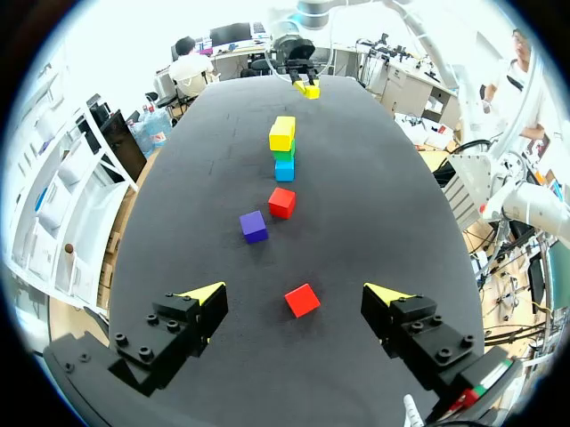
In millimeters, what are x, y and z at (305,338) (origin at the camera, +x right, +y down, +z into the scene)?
(14, 147, 193)

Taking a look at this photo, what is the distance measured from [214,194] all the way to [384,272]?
302 millimetres

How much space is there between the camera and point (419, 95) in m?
1.367

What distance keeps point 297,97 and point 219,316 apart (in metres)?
0.619

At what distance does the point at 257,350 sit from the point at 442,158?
2.455m

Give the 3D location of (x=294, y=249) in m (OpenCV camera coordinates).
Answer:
(0.001, 0.044, 0.257)

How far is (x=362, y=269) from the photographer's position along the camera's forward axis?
0.790 ft

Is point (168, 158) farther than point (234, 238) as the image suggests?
Yes

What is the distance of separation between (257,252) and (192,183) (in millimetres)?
196

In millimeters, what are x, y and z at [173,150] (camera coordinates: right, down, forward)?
(-305, -170, 382)

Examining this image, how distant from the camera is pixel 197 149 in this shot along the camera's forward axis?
0.378 meters

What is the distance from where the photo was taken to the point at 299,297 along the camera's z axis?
19.6 centimetres

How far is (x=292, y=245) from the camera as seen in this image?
260 millimetres

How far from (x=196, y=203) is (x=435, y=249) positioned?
426 mm

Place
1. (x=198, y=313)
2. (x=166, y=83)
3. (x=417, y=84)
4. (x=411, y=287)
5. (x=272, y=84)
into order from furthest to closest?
(x=166, y=83), (x=417, y=84), (x=272, y=84), (x=411, y=287), (x=198, y=313)

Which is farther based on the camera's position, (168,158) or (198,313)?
(168,158)

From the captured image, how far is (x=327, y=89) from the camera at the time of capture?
57.0cm

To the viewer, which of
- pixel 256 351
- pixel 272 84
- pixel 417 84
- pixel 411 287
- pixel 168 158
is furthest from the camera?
pixel 417 84

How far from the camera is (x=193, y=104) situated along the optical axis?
0.532 metres

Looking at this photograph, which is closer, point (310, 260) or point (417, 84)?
point (310, 260)

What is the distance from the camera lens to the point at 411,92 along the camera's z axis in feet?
4.500

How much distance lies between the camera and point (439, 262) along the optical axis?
24.0 centimetres

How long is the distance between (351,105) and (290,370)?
26.16 inches
